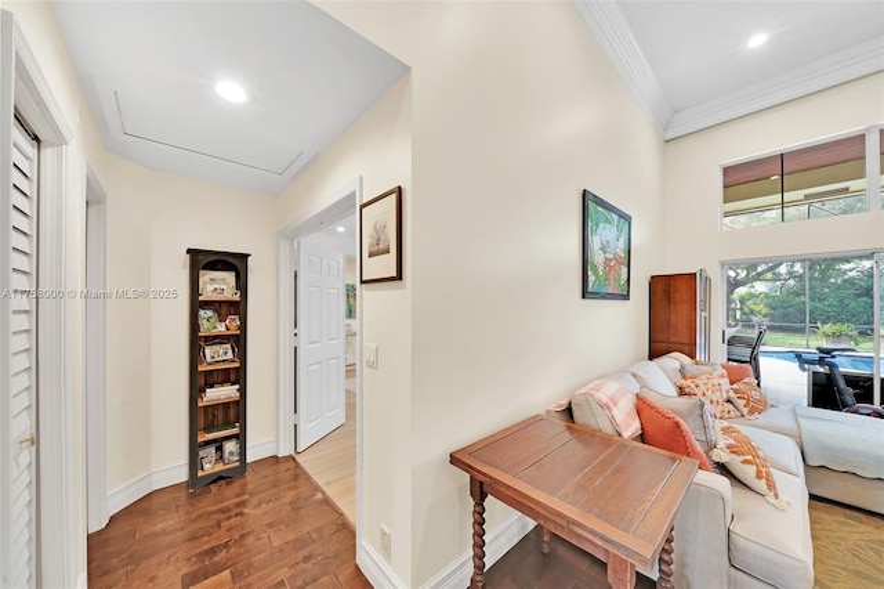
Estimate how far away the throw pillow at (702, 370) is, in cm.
296.1
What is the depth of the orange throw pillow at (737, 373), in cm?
308.6
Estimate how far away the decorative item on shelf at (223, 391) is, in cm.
253.5
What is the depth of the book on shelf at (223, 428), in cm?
256.4
